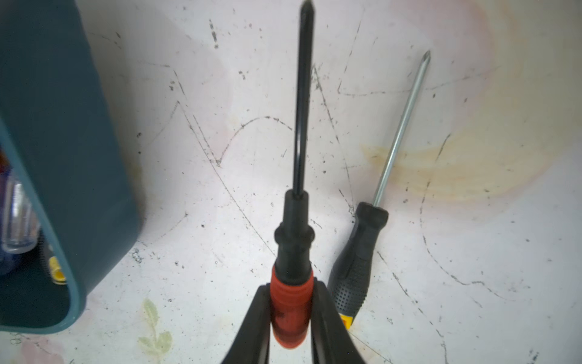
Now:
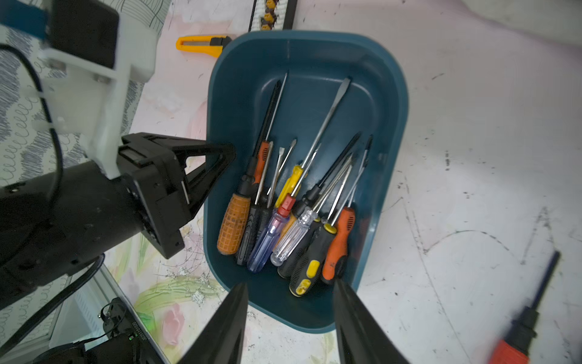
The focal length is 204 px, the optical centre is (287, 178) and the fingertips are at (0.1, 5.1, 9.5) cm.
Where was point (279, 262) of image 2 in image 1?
[20, 248]
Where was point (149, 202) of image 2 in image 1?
out of view
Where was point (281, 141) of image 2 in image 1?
out of view
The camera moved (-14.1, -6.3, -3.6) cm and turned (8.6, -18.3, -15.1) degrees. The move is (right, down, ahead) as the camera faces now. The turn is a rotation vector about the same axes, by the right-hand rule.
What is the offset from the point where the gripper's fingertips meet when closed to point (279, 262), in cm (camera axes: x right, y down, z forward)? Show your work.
Match in image 1: (20, 248)
Lens distortion: small
Corrected for the turn = (20, 248) rotated by (-8.6, 18.3, 15.1) degrees = (133, 210)
Disparity in x = 133 − 279 = -146 px
Pixels from centre = 133 − 287 = -154 px
Depth = (focal length × move right − pixels from centre × move ahead) ÷ disparity = (204 × (-14.1) − (-154) × (-3.6)) ÷ (-146) = (-2876.4 − 554.4) ÷ (-146) = -3430.8 ÷ (-146) = 23.5 cm
Right of the camera ≈ -1.0 cm
Down from the camera ≈ 9.0 cm
From the fingertips = (right, down, depth) − fingertips = (-1.0, 9.0, 23.5) − (0.1, 5.1, 9.5) = (-1.1, 3.9, 14.0) cm
Between the fingers? no
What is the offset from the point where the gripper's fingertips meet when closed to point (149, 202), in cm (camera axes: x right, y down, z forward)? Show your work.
Match in image 1: out of view, so can't triangulate
Depth ≈ 12.4 cm
Right of the camera ≈ -8.4 cm
Down from the camera ≈ 1.3 cm
From the fingertips = (right, down, depth) − fingertips = (-8.4, 1.3, 12.4) − (0.1, 5.1, 9.5) = (-8.5, -3.8, 2.9) cm
Between the fingers? no
